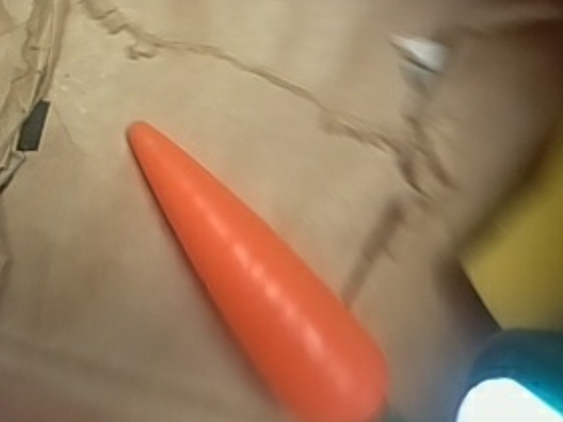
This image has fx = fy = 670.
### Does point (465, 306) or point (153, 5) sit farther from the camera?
point (465, 306)

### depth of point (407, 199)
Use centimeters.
21.0

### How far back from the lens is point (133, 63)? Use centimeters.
18.1

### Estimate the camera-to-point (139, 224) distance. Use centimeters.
18.6

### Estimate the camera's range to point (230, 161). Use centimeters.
19.2

